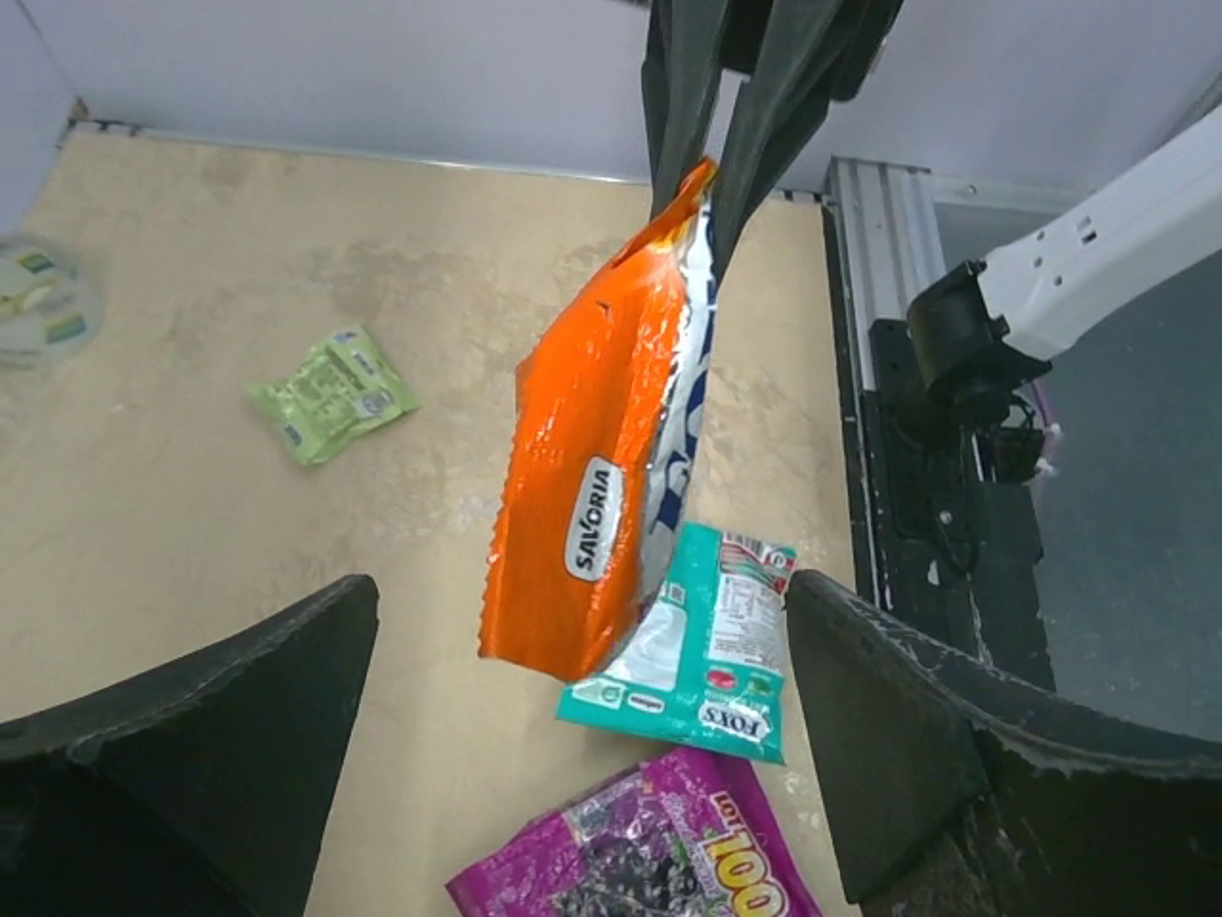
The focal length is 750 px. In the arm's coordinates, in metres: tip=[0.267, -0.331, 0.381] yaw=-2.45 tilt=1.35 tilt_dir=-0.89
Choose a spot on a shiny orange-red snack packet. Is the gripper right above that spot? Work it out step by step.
Shiny orange-red snack packet: at (613, 377)
Where the gripper would land: (579, 589)
Offset right in the picture ≈ 0.006 m
Offset up in the picture ≈ 0.035 m
Picture right, in the arm's axes = (cos(yaw), sin(yaw)) = (cos(-2.45), sin(-2.45)) = (-0.770, -0.638)
Picture up, in the arm's axes = (-sin(yaw), cos(yaw)) = (0.638, -0.770)
Move = offset right × picture right + offset up × picture up = 0.006 × (-0.770, -0.638) + 0.035 × (0.638, -0.770) = (0.018, -0.031) m
Goal = tip + move = (0.267, -0.331) + (0.018, -0.031) = (0.285, -0.362) m
Distance to move = √(0.018² + (-0.031)²) = 0.036 m
Lined up (within 0.02 m)? 0.036 ≥ 0.02, so no
